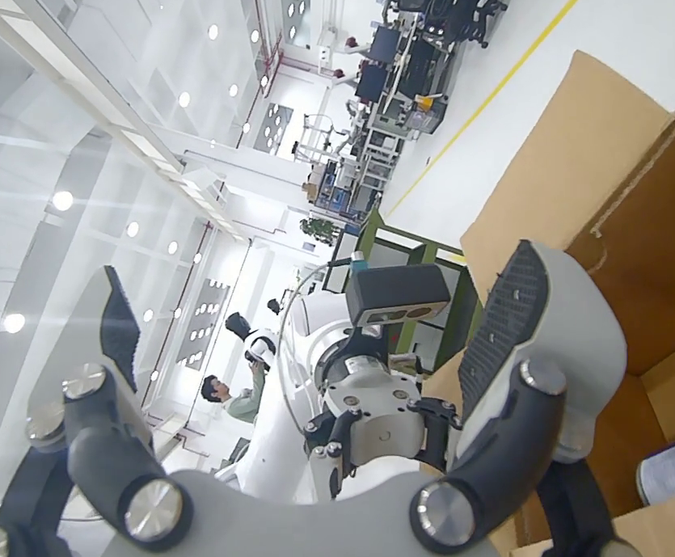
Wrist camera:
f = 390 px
[INFO] deeper object, the surface at (15, 40) vs the surface at (38, 105): surface at (38, 105)
[INFO] depth reading for the surface at (162, 411) (feet): 23
[INFO] depth reading for the surface at (475, 183) (feet): 9
[INFO] farther item, the surface at (11, 381) vs the surface at (305, 335): surface at (11, 381)
